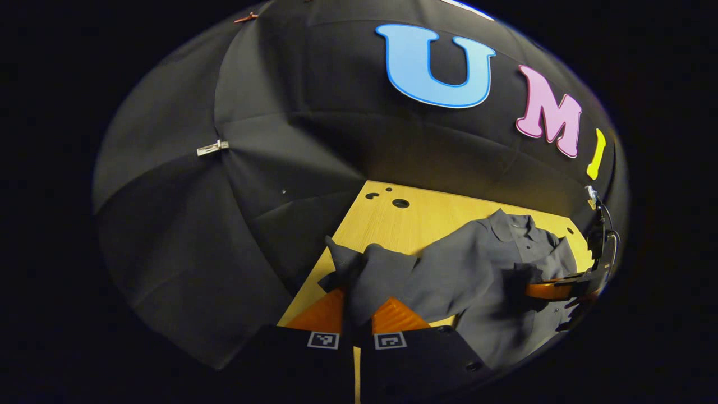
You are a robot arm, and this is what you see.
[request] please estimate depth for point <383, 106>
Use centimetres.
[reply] Depth: 41.7 centimetres.
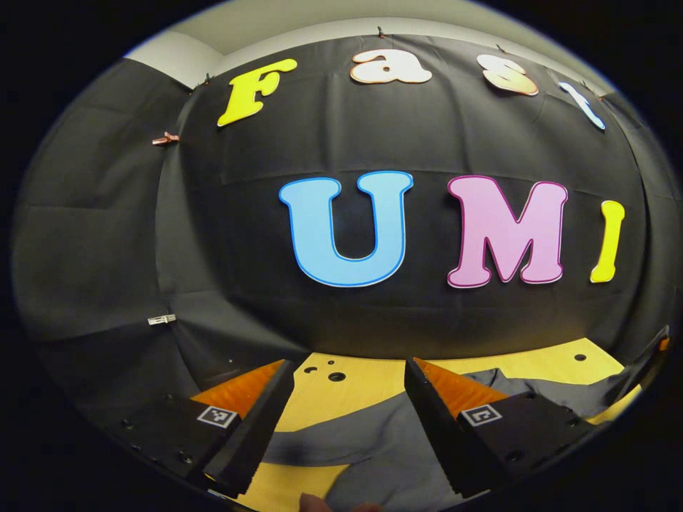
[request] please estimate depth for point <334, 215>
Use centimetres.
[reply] Depth: 55.2 centimetres.
